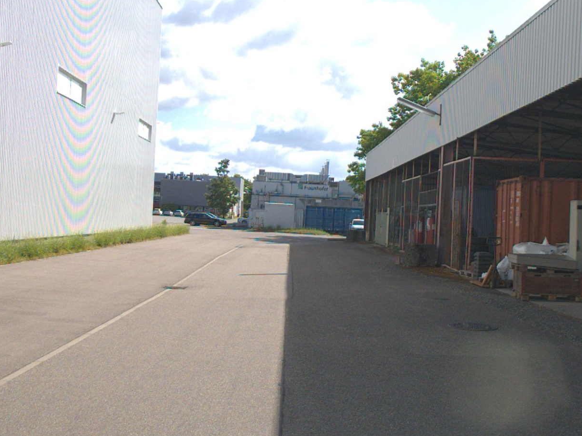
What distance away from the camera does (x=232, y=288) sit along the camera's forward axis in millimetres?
16510

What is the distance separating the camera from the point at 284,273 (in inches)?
840

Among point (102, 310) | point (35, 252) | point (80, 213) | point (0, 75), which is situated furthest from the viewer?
point (80, 213)

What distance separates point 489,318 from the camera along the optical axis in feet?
39.5

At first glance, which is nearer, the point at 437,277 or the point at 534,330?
the point at 534,330

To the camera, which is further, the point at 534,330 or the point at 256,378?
the point at 534,330

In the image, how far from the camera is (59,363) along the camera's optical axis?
8.03 m

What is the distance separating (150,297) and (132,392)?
819 centimetres

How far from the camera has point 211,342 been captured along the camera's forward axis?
30.7 ft

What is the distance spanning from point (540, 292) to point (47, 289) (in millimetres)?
9583

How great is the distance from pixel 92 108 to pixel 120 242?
7.45m

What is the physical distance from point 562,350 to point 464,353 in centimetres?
127

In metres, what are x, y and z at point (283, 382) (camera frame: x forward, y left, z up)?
(7.21, 0.07, -1.46)

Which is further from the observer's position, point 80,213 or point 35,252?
point 80,213

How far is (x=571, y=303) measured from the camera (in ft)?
48.0

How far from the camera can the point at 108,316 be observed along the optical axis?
11.9m

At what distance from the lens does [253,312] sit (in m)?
12.1

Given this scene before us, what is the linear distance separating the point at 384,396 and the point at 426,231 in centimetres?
2367

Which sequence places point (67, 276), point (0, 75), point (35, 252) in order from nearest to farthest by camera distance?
point (67, 276) < point (35, 252) < point (0, 75)

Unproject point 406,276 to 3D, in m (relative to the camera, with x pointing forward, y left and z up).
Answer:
(20.52, -3.06, -1.49)

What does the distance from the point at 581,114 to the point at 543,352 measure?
61.2 feet

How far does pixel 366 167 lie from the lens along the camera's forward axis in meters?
51.5

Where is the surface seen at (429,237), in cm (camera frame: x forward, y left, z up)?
(3143, -565, -75)
